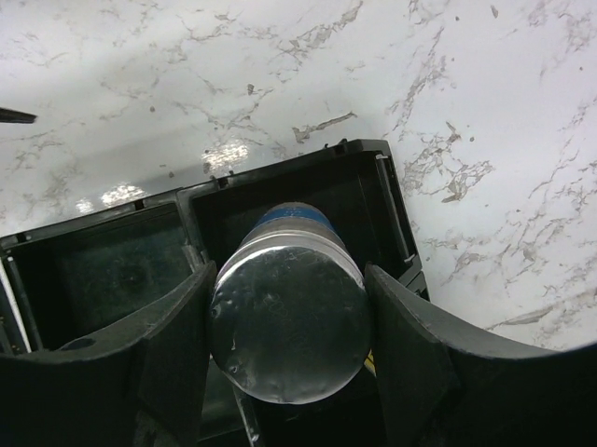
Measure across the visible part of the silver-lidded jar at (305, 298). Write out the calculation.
True size ≈ 5.7 cm
Opposite edges: (228, 376), (349, 255)
Apparent size = √((349 - 228)² + (376 - 255)²) = 171 px
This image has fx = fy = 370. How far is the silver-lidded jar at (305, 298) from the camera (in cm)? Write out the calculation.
Depth = focal length × true size / apparent size = 370 × 5.7 / 171 = 12.3 cm
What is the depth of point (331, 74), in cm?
34.8
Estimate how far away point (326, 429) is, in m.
0.32
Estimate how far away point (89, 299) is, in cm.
34.3
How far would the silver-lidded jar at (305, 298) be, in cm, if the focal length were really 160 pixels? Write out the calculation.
Depth = focal length × true size / apparent size = 160 × 5.7 / 171 = 5.3 cm
